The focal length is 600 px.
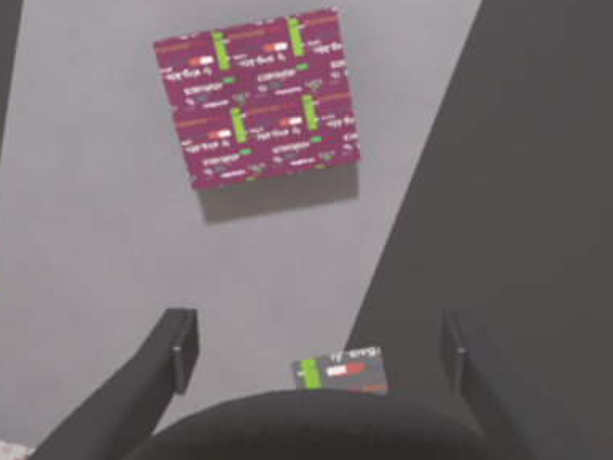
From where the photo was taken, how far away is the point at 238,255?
529mm

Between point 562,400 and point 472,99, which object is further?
point 562,400

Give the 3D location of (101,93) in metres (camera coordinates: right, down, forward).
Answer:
(-0.162, -0.108, 0.479)

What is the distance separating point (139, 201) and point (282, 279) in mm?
140

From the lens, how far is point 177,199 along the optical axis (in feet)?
1.675

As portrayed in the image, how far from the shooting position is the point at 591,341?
1.827 ft

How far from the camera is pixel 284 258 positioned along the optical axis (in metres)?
0.529

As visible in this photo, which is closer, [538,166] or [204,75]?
[204,75]

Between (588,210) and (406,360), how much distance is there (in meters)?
0.214

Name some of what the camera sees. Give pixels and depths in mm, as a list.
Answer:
- box (260, 97): 428 mm
- card (343, 371): 571 mm

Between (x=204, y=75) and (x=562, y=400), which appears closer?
(x=204, y=75)

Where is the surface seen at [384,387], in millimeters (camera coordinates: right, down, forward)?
(76, 152, 577)

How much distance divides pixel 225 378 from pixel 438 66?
344 mm

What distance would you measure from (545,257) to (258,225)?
0.256 metres

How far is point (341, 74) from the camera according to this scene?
42.1 cm

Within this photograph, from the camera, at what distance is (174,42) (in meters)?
0.415

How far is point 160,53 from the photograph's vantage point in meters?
0.418

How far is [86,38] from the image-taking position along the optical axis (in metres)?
0.464
